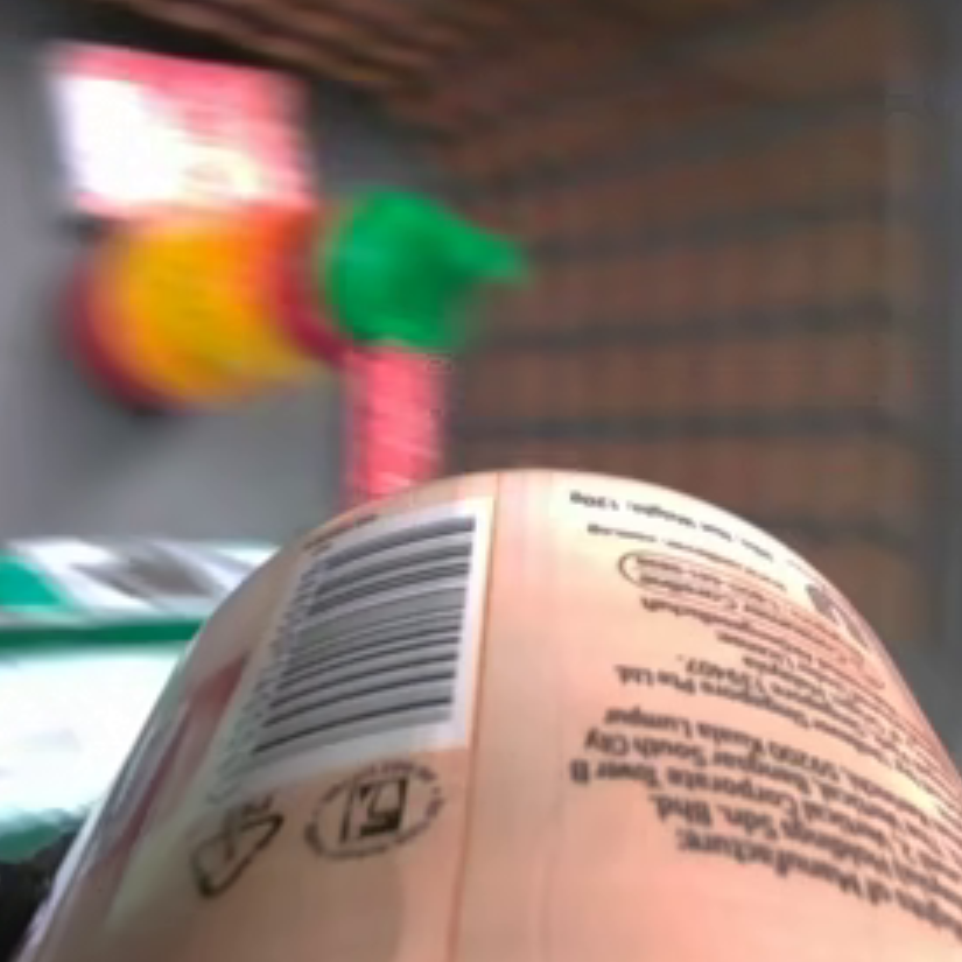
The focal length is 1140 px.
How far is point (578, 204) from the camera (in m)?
0.43
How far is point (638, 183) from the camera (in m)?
0.41
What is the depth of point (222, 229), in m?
0.33
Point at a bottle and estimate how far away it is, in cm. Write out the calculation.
Location: (232, 295)
Endpoints: (285, 207), (308, 373)
Span in the image = sqrt((308 - 285)**2 + (373 - 207)**2) = 168 px
Actual span ~ 4.5 cm
Distance from the camera = focal length * actual span / span in the image = 1140 * 4.5 / 168 = 30.5 cm
